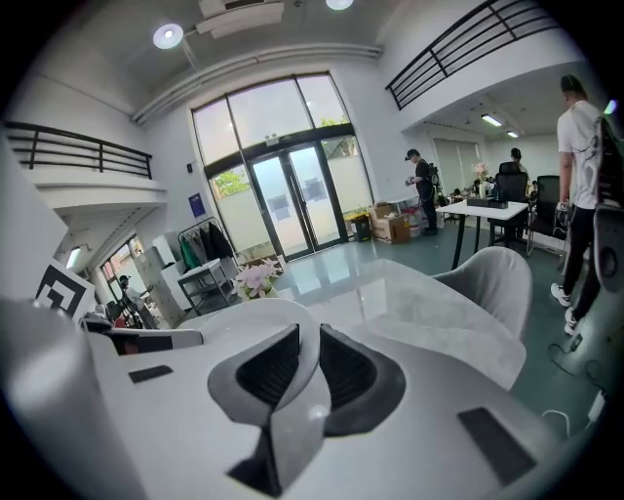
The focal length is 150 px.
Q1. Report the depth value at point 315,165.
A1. 116.5 inches

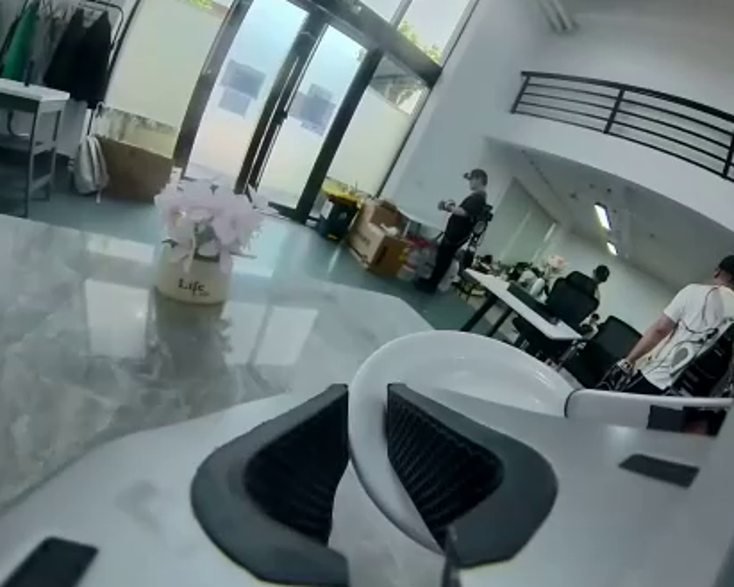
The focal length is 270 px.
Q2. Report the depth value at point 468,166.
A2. 147.9 inches

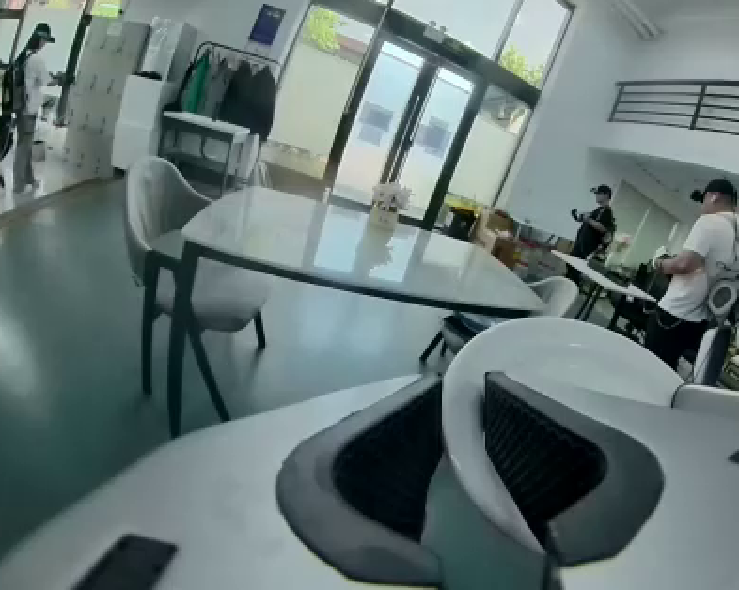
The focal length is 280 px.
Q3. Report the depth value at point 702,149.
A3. 59.6 inches

